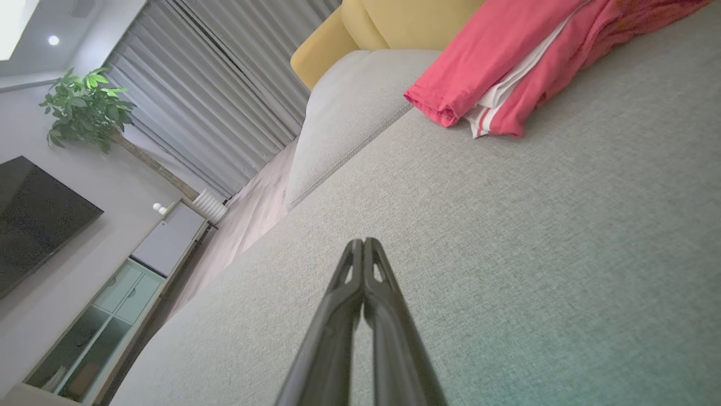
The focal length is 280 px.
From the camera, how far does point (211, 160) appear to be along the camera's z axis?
12.120ft

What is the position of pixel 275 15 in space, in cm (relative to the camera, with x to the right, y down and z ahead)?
(-92.0, -226.1, 292.6)

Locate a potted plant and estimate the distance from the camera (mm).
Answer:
(84, 107), 2427 mm

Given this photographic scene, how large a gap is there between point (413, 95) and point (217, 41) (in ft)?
12.032

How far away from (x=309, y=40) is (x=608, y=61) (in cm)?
274.2

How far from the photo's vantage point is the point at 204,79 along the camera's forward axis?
125.69 inches

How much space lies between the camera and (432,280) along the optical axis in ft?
0.590

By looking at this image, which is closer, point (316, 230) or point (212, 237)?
point (316, 230)

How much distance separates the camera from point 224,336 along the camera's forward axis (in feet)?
1.013

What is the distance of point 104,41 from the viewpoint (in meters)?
2.835

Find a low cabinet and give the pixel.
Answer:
(112, 299)

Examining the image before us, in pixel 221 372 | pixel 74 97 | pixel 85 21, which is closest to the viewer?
pixel 221 372

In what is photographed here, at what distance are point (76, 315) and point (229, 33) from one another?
117.83 inches

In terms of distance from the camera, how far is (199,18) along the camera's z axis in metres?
2.869

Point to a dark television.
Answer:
(34, 220)

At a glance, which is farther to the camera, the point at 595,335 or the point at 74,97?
the point at 74,97

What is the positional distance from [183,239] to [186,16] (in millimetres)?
2379

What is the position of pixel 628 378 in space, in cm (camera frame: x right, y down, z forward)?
(10.5, 6.0, 10.3)

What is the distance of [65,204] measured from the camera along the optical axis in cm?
212.7

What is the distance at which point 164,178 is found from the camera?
3090mm
